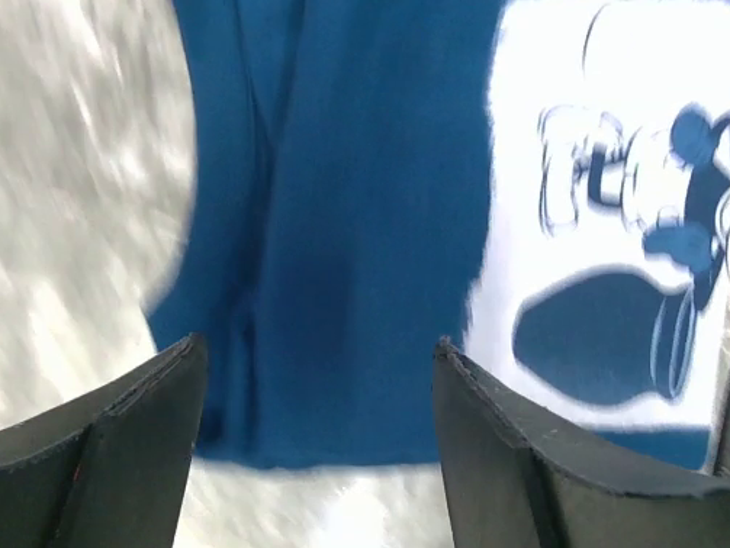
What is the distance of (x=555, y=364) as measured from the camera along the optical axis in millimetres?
231

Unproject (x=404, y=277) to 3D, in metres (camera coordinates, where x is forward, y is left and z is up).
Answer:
(0.218, -0.015, -0.001)

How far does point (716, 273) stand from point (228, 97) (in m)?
0.21

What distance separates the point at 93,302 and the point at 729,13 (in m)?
0.28

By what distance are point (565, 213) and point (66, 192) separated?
0.645 ft

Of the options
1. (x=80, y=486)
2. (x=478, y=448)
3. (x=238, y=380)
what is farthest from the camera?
(x=238, y=380)

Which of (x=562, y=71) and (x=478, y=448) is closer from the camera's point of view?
(x=478, y=448)

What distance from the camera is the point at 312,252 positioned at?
216 mm

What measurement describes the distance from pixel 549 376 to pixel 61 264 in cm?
20.0

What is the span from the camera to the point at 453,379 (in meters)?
0.12

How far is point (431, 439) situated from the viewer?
0.742 ft

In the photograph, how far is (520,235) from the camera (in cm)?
22.4

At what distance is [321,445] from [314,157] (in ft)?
0.36

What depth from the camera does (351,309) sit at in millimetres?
216

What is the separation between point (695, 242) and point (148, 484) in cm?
22.5

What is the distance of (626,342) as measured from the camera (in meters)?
0.24

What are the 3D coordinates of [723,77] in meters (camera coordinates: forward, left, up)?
(0.235, -0.145, 0.079)

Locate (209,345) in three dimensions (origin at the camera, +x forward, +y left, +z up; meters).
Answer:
(0.217, 0.060, -0.028)

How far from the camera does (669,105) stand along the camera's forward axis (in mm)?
231

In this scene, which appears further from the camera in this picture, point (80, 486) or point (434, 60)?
point (434, 60)

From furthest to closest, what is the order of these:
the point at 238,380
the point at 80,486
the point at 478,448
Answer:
the point at 238,380, the point at 478,448, the point at 80,486

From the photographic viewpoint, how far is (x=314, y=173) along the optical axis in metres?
0.21

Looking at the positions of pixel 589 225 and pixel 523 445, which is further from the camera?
pixel 589 225
